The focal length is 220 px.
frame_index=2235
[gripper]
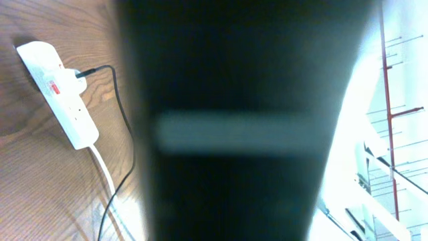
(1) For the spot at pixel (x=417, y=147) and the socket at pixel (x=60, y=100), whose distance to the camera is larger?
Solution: The spot at pixel (x=417, y=147)
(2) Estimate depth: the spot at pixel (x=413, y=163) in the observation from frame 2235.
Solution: 272 centimetres
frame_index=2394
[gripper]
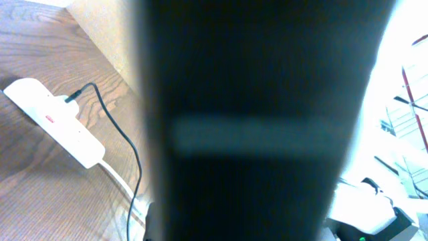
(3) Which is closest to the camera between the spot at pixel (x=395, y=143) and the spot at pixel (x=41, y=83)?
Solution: The spot at pixel (x=41, y=83)
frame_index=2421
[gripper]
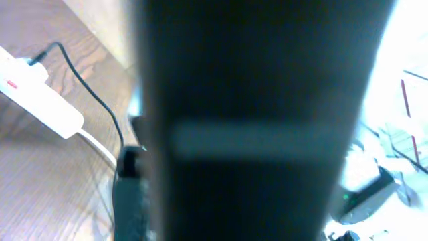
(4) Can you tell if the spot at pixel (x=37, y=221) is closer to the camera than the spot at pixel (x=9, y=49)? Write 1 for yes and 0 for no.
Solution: 1
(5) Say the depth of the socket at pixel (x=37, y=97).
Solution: 39 centimetres
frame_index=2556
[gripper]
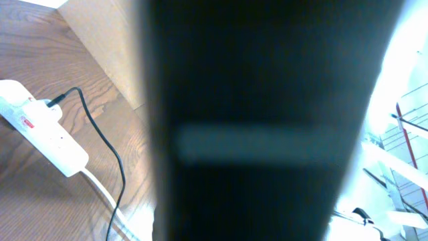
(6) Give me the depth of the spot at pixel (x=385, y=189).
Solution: 326 centimetres
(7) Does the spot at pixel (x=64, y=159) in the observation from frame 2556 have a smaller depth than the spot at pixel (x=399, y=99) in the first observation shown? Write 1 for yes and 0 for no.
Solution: 1
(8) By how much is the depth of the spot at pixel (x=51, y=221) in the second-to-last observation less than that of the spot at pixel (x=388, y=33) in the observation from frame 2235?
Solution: 223 centimetres
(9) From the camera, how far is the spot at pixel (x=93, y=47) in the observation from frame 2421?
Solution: 69 centimetres
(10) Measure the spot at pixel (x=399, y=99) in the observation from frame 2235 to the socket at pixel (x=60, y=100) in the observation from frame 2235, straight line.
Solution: 340 centimetres
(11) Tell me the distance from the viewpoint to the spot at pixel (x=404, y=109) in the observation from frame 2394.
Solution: 280 centimetres
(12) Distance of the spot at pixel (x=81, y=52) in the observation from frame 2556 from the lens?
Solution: 70 centimetres
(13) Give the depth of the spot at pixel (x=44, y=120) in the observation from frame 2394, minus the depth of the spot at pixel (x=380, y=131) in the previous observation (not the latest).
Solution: -279 centimetres
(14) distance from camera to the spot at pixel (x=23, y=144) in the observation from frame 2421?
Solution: 35 centimetres
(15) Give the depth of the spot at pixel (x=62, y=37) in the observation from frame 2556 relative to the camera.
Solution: 65 centimetres
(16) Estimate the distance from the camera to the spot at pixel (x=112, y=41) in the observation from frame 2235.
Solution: 71 centimetres
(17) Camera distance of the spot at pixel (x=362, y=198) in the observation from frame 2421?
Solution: 32 centimetres
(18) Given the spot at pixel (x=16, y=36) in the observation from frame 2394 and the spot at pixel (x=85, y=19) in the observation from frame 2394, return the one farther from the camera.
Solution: The spot at pixel (x=85, y=19) in the observation from frame 2394
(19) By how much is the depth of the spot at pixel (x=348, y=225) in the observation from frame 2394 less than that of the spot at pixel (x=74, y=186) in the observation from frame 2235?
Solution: 5 centimetres
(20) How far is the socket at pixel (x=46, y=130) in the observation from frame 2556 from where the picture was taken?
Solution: 40 centimetres
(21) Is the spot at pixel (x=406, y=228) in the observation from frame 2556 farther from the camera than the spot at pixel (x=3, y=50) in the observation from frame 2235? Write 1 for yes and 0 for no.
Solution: 1
